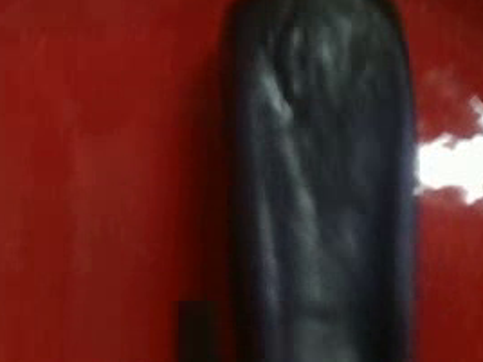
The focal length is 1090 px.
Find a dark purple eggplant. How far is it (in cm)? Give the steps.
Pixel: (316, 49)
Edge pixels: (234, 241), (414, 237)
Size in the image = √((414 − 234)² + (241 − 237)²) = 180 px
True size ≈ 3.6 cm
Distance from the camera = focal length × true size ÷ size in the image = 1090 × 3.6 ÷ 180 = 21.8 cm
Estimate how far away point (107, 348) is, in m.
0.246
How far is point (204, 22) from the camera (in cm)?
26.8
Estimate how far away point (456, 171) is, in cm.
24.8
